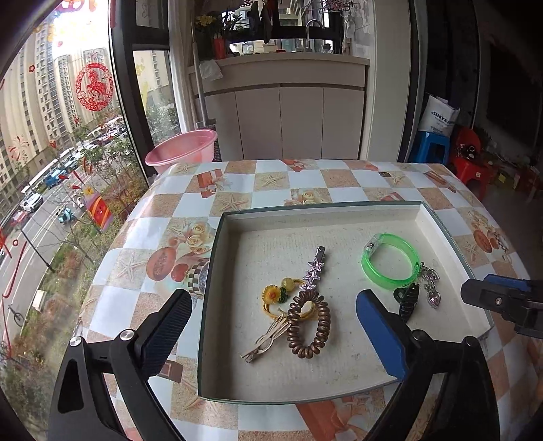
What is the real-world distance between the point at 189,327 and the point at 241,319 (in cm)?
5.4

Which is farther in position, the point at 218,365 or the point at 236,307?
the point at 236,307

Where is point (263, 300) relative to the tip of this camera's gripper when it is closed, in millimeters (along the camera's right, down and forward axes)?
(-10, 30, 61)

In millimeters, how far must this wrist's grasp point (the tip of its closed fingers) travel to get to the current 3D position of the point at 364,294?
57

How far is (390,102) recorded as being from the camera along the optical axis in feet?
3.290

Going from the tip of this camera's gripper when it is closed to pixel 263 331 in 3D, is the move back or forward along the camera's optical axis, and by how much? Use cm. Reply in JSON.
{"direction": "forward", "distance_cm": 4.9}

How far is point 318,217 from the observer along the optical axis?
0.875 feet

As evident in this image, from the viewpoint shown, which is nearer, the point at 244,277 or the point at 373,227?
the point at 244,277

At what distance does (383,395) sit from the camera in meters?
0.122

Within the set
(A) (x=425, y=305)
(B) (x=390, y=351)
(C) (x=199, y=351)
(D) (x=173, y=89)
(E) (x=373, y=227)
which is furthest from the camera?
(D) (x=173, y=89)

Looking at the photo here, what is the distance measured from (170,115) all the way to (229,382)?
1.554 meters

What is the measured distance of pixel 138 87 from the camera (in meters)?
0.717

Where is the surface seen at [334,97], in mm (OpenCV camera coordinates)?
(395, -886, 1129)

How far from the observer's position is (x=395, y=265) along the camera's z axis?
0.218m

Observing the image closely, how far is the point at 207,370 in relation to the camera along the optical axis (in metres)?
0.134

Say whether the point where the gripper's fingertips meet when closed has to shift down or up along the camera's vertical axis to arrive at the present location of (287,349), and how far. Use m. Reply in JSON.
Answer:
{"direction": "down", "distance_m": 0.069}

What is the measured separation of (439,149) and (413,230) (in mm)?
1628

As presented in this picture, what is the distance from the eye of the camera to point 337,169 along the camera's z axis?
390mm

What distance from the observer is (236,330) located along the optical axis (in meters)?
0.181

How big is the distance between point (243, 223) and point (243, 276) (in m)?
0.073

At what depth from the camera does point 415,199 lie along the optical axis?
0.315m

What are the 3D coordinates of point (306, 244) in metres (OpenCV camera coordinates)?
(0.039, 0.015, 0.253)

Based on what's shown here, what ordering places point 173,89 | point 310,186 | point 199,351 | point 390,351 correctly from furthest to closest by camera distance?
point 173,89 → point 310,186 → point 199,351 → point 390,351

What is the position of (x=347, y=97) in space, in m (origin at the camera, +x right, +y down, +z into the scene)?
(0.485, -0.891, 1.122)

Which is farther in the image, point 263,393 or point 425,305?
point 425,305

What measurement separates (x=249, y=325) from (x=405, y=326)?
0.147m

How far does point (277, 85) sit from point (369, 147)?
0.743m
